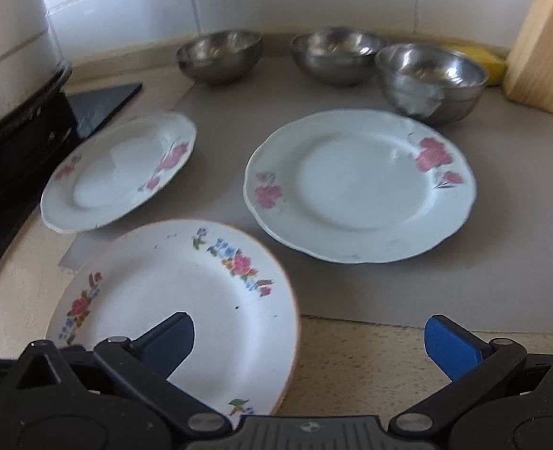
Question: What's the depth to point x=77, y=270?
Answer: roughly 25.2 centimetres

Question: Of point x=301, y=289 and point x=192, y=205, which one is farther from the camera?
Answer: point x=192, y=205

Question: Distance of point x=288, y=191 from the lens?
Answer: roughly 26.1 centimetres

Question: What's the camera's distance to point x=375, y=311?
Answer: roughly 19.8 centimetres

